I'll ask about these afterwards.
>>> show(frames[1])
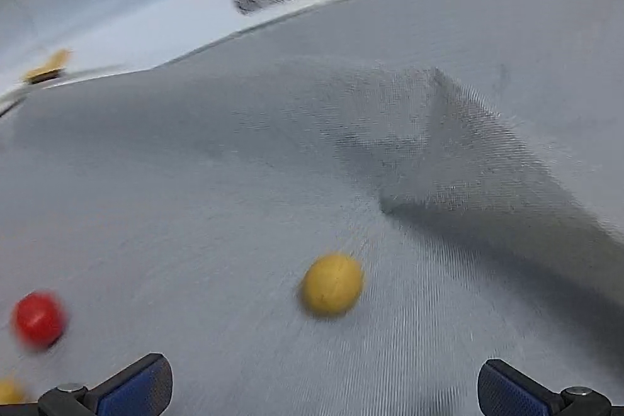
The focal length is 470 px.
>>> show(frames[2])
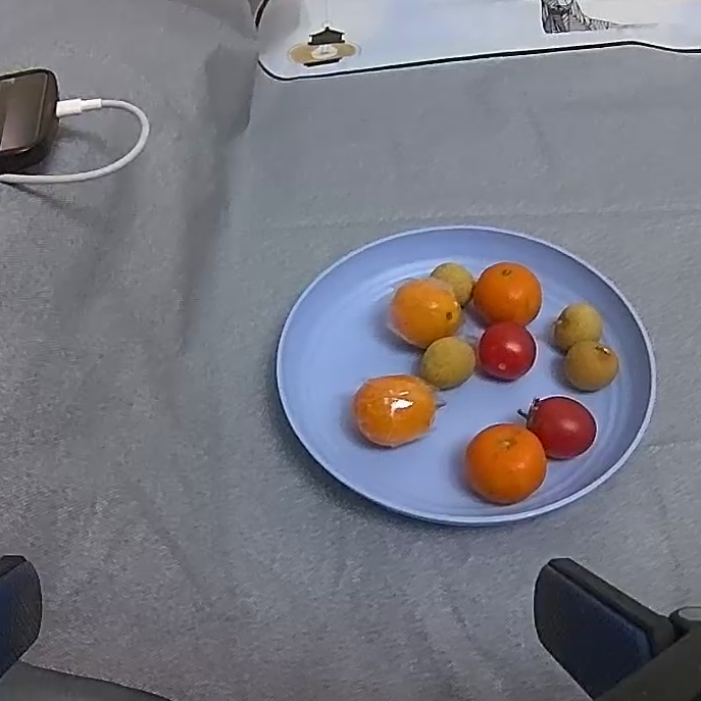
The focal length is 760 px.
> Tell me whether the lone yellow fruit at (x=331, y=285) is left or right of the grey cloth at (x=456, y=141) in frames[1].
left
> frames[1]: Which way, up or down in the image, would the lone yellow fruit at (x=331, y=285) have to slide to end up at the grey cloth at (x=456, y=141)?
up
